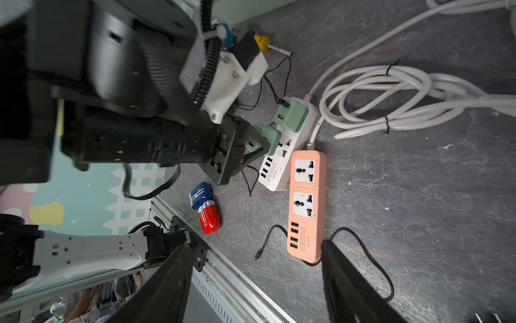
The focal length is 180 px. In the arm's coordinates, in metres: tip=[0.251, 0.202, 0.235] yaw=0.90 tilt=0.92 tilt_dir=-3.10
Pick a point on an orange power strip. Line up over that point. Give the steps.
Orange power strip: pixel (305, 204)
Spot straight below the gripper: (254, 259)
Offset right in the image ≈ -0.060 m, ignoring height (the point only appears right of the landing spot because of the viewpoint)
Offset up in the image ≈ 0.016 m
Image right, in the arm's axes = (cos(yaw), sin(yaw)) = (cos(0.90), sin(0.90)) = (0.622, 0.783)
Image up, in the arm's axes = (-sin(yaw), cos(yaw)) = (-0.783, 0.622)
Move = offset right × image right + offset up × image up = -0.060 × (0.622, 0.783) + 0.016 × (-0.783, 0.622) = (-0.050, -0.037) m
Target = tip + move = (0.251, 0.202) + (-0.050, -0.037) = (0.201, 0.165) m
Length of the move = √((-0.050)² + (-0.037)²) = 0.062 m
Lined up before moving (within 0.02 m)? 0.062 ≥ 0.02, so no
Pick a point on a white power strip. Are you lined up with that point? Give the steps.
White power strip: pixel (281, 167)
Spot straight below the gripper: (254, 259)
Offset right in the image ≈ -0.103 m, ignoring height (the point only appears right of the landing spot because of the viewpoint)
Offset up in the image ≈ 0.073 m
Image right, in the arm's axes = (cos(yaw), sin(yaw)) = (cos(0.90), sin(0.90)) = (0.622, 0.783)
Image up, in the arm's axes = (-sin(yaw), cos(yaw)) = (-0.783, 0.622)
Move = offset right × image right + offset up × image up = -0.103 × (0.622, 0.783) + 0.073 × (-0.783, 0.622) = (-0.121, -0.035) m
Target = tip + move = (0.251, 0.202) + (-0.121, -0.035) = (0.130, 0.167) m
Length of the move = √((-0.121)² + (-0.035)²) = 0.126 m
Lined up (within 0.02 m)? 0.126 ≥ 0.02, so no
